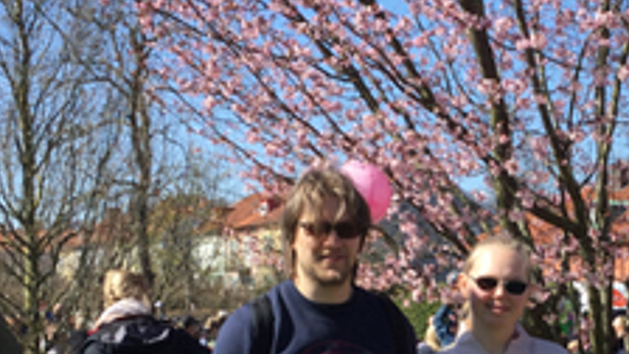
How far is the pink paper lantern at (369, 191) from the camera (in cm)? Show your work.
Endpoints: (349, 159), (383, 219)
Real span ≈ 38.0 cm
Span in pixels = √((383 - 349)² + (219 - 159)²) = 69 px
Focal length ≈ 1260 px
Distance from the camera = focal length × real span / span in pixels = 1260 × 38.0 / 69 = 693.9 cm
